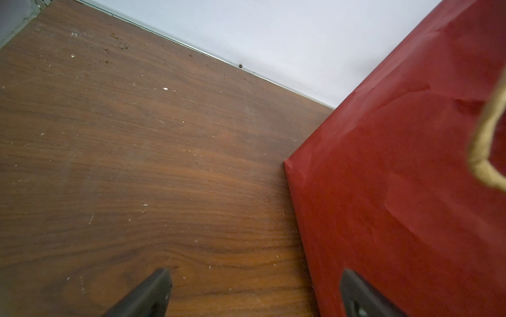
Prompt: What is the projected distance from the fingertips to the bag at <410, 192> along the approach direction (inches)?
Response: Around 1.6 in forward.

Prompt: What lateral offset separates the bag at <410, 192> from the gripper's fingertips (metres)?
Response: 0.111 m right, roughly.

